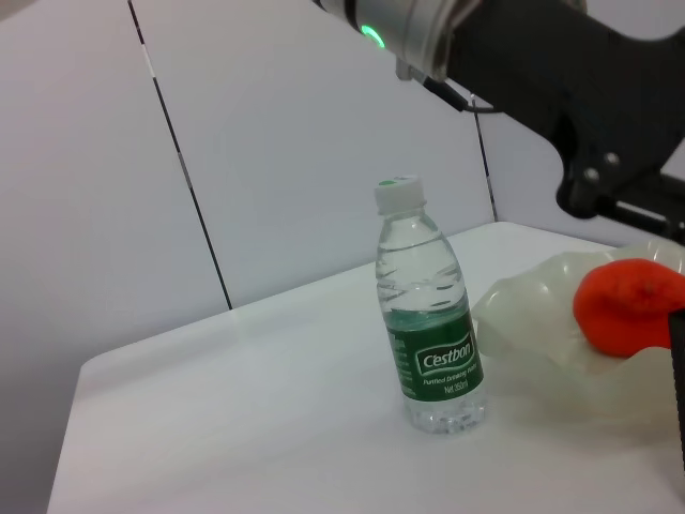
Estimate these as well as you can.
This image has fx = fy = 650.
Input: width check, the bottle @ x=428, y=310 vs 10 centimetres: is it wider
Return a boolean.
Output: false
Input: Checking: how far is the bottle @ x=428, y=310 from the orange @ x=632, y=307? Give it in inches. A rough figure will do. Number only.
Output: 6
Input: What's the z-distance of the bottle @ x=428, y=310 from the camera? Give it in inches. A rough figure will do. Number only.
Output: 17
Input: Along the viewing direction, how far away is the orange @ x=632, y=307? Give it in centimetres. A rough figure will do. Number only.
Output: 46
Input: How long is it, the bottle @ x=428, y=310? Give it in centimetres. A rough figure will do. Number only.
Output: 18
